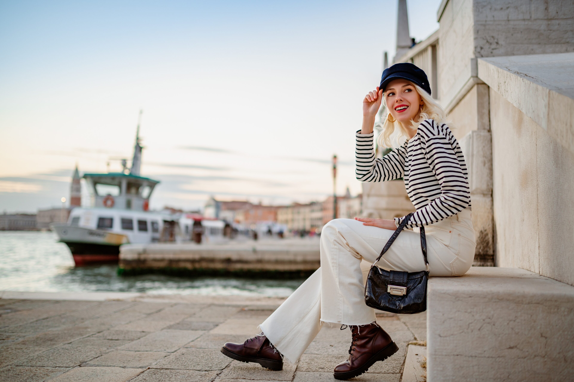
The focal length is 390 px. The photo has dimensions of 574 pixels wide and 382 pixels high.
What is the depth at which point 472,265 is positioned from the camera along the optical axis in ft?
9.78

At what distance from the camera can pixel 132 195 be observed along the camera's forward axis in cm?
2342

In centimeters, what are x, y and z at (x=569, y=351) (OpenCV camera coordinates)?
(92, 53, 128)

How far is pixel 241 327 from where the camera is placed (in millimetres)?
3098

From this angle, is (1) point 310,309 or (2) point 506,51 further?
(2) point 506,51

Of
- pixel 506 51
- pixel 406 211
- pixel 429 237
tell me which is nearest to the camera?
pixel 429 237

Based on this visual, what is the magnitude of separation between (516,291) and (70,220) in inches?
929

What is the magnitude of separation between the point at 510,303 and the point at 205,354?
167cm

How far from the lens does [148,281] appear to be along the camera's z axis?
13383 mm

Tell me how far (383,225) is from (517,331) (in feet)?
2.09

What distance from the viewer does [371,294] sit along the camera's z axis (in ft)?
5.32

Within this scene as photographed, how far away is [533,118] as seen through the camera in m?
1.63

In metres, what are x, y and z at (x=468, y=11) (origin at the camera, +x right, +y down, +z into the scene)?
(1.46, -1.44, 3.14)

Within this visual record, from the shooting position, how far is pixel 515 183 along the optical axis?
7.93 feet

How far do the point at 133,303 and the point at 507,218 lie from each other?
145 inches

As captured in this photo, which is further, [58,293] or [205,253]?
[205,253]

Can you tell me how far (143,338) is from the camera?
2.76m

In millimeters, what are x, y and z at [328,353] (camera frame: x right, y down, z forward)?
(245, 959, 2316)

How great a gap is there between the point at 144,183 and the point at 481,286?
24326mm

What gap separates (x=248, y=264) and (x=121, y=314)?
33.6 feet

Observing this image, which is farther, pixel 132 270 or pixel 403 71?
pixel 132 270

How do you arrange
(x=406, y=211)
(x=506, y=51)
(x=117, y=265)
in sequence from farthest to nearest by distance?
(x=117, y=265)
(x=406, y=211)
(x=506, y=51)

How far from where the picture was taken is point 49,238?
7175 cm
